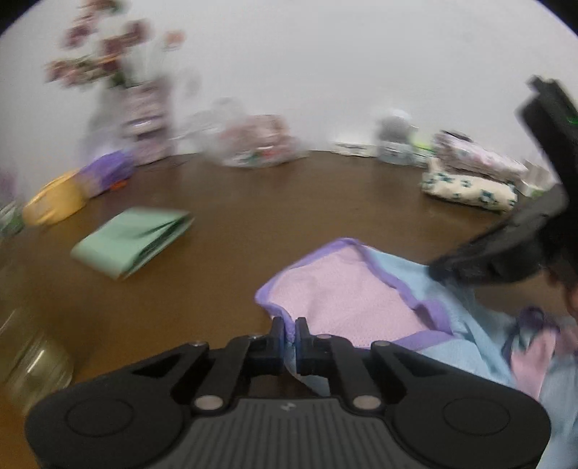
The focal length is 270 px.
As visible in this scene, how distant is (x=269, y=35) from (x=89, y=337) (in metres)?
0.702

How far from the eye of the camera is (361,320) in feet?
0.590

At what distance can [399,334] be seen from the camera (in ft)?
0.551

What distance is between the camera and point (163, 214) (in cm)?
30.0

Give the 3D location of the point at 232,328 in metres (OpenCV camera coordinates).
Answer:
(-0.043, 0.051, 0.196)

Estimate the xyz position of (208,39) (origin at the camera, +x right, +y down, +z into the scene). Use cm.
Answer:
(-21.2, -58.8, 50.5)

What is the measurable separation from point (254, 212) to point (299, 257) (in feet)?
0.368

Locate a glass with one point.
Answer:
(33, 364)

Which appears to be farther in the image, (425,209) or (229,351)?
(425,209)

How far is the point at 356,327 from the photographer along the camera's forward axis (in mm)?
175

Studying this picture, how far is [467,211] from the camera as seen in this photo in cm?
35.4

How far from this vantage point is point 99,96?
2.121 ft

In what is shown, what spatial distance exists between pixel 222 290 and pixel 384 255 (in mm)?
145

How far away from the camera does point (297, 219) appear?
1.071 feet

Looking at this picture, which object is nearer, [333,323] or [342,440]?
[342,440]

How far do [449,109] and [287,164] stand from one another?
1.446ft

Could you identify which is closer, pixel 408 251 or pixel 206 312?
pixel 206 312

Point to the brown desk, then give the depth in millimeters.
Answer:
(289, 202), 364 millimeters

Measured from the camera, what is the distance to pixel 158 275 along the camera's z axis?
9.69 inches
